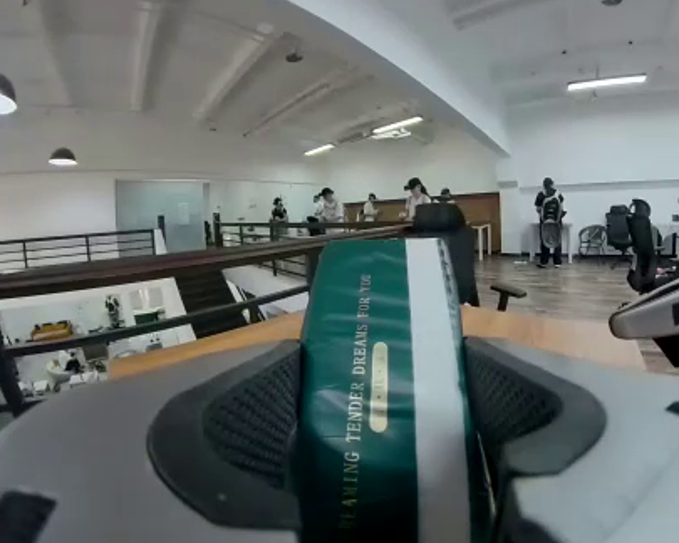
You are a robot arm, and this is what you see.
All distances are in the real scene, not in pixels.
The Euclidean distance from the point at (337,307) to the point at (354,195) measures 6.0 m.
The distance between the lens and the point at (505,272) is 3.6 m.
Measured in 3D, the distance from the point at (592,56) to the point at (366,255) is 5.0 m.
From where the picture was taken, the point at (250,131) is about 5.4 m away.
Between the point at (354,195) and the point at (337,307), the one closer to the camera is the point at (337,307).
When the point at (366,255) and the point at (539,46) are compared by distance to the camera, the closer is the point at (366,255).
Measured point to point, the point at (539,46) and the point at (505,272) are 3.6 m apart.
